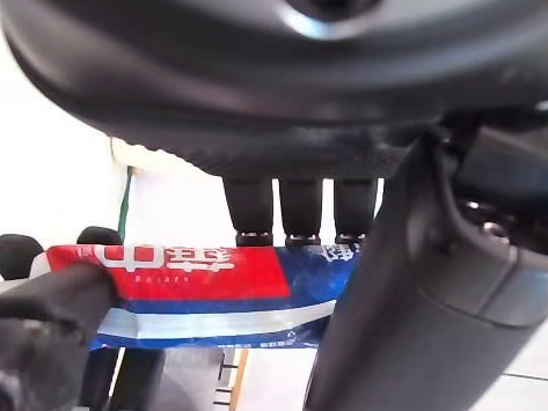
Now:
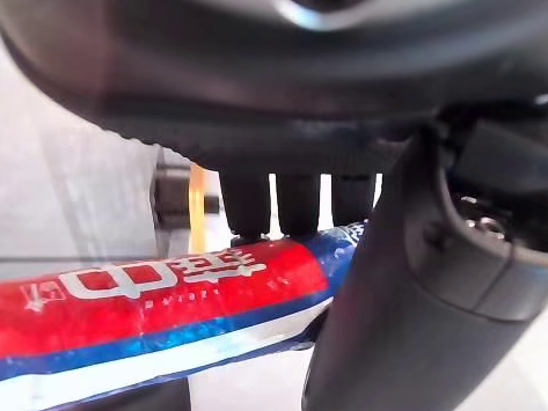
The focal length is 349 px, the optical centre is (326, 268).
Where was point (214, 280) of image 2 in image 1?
moved
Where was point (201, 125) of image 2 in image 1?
on the gripper
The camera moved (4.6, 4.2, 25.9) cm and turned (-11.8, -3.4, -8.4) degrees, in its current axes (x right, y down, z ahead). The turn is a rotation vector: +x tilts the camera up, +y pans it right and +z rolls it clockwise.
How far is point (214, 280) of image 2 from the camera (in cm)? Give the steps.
In image 1: it moved, so can't triangulate
Estimated depth ≈ 6.0 cm
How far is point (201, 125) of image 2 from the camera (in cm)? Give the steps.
In image 1: it moves with the camera, so can't triangulate
Estimated depth ≈ 5.9 cm
